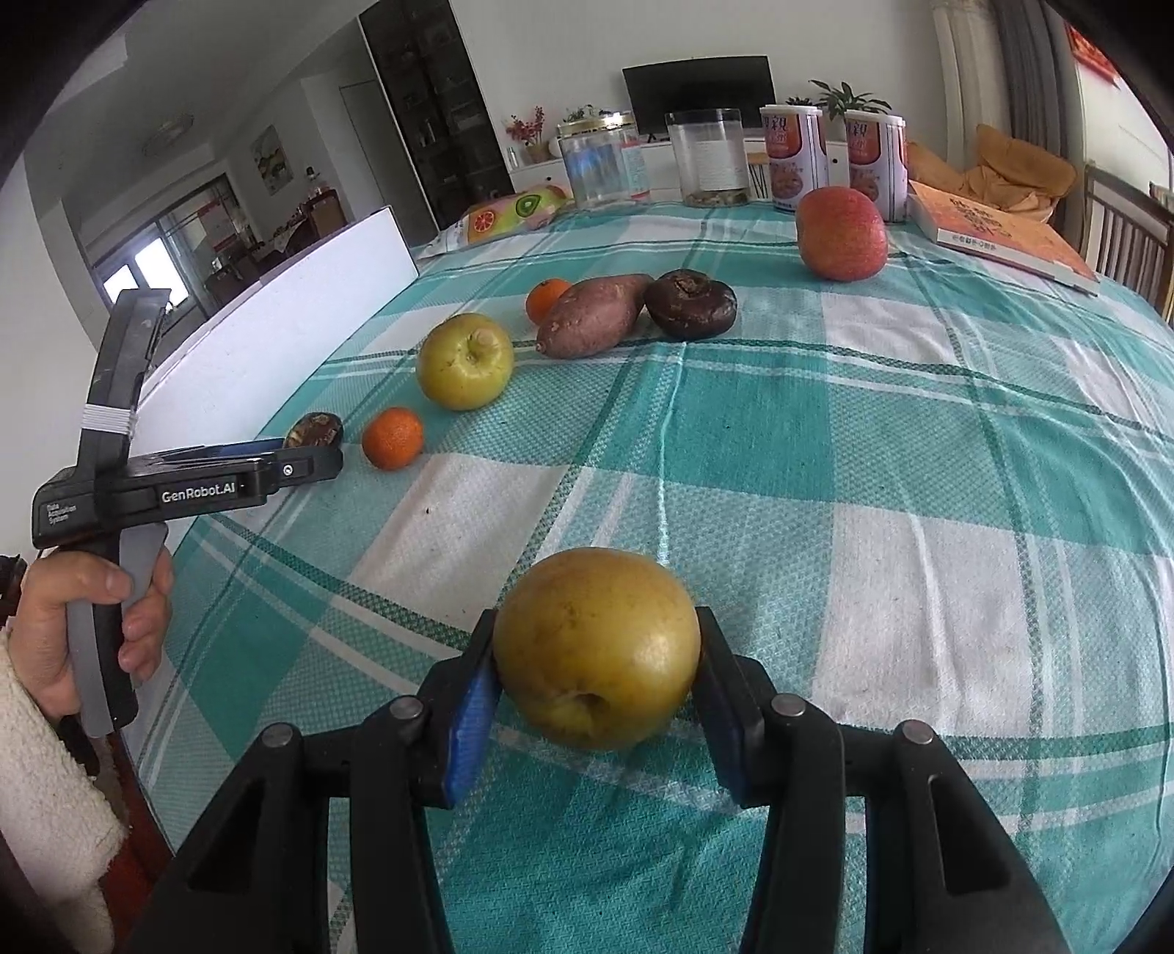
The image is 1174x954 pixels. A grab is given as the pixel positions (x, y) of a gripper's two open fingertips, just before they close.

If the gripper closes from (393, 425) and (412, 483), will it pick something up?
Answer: Yes

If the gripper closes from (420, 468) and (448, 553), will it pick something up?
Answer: No

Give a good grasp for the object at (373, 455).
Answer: [[352, 462], [452, 439]]

